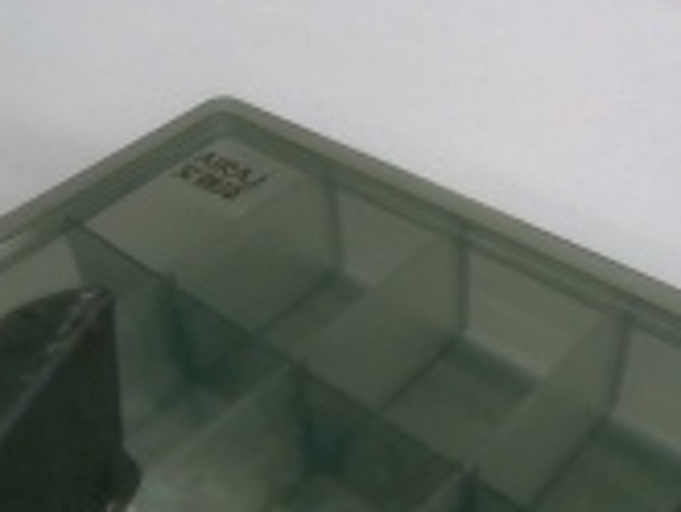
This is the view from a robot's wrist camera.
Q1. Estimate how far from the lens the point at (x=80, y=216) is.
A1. 263 mm.

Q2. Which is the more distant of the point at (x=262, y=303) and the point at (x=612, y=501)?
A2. The point at (x=262, y=303).

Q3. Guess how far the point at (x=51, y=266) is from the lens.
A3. 261 mm.

